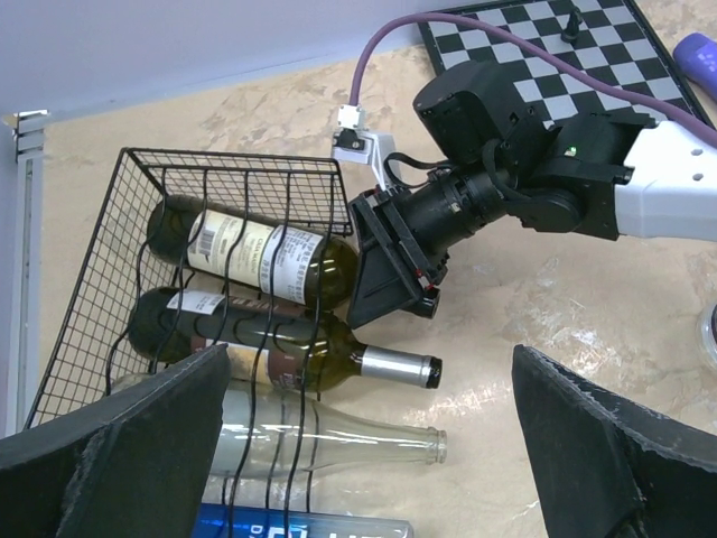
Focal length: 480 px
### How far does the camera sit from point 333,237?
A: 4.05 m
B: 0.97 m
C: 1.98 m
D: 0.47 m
D

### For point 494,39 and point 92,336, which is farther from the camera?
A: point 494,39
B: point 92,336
A

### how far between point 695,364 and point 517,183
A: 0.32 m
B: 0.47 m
A

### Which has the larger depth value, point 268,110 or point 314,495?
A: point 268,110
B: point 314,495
A

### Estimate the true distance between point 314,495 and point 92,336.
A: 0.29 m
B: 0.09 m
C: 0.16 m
A

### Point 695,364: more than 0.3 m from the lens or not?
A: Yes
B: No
A

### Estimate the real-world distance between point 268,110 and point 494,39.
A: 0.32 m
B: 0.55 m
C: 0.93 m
A

